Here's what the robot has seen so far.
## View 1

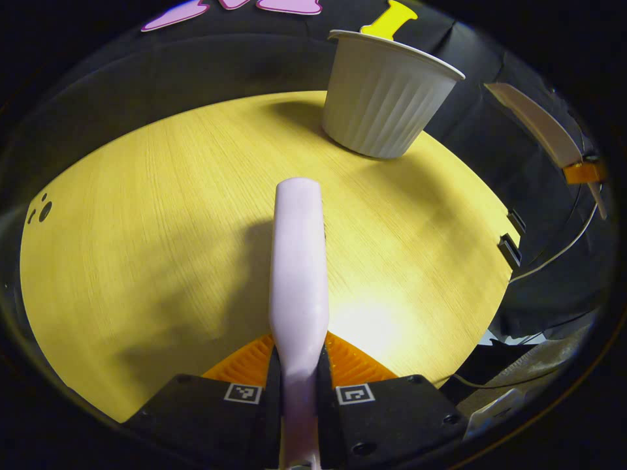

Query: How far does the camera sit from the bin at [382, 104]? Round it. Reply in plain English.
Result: The depth of the bin at [382, 104] is 8 in.
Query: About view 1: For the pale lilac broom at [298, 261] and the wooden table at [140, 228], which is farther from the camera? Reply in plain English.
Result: In terms of distance to the camera, between the pale lilac broom at [298, 261] and the wooden table at [140, 228] the larger belongs to the wooden table.
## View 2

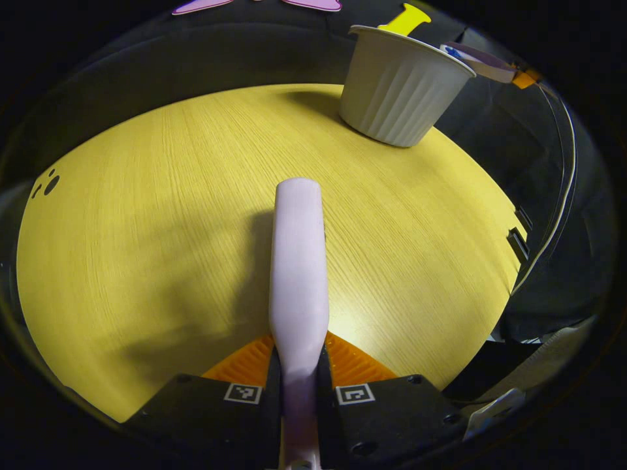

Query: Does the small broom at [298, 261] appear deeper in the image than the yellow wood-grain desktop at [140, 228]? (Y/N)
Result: N
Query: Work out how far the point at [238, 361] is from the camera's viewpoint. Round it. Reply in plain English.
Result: From the viewpoint of this photo, the point at [238, 361] is 4 in away.
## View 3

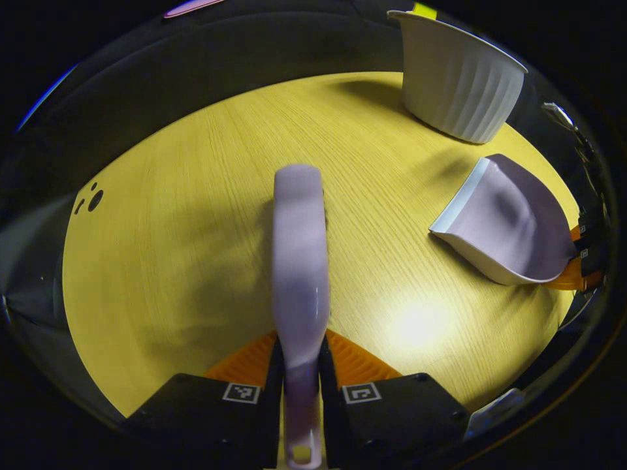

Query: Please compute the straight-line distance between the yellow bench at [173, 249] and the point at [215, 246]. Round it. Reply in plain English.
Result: From the yellow bench at [173, 249] to the point at [215, 246] it is 2 in.
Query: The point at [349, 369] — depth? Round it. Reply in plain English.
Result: The camera is separated from the point at [349, 369] by 3 in.
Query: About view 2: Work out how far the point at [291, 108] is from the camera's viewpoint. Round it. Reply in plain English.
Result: As far as I can tell, the point at [291, 108] is 12 in from the camera.
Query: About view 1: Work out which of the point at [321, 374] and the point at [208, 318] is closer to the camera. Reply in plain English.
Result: Between the point at [321, 374] and the point at [208, 318], the one more in the foreground is the point at [321, 374].
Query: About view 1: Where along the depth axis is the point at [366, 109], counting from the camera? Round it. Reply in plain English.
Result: The point at [366, 109] is at a depth of 9 in.
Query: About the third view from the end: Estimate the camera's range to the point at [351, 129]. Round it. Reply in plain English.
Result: In camera coordinates, the point at [351, 129] has a depth of 10 in.
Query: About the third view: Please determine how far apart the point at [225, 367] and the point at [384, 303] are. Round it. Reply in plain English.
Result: Measured in 3D, the distance from the point at [225, 367] to the point at [384, 303] is 5 in.
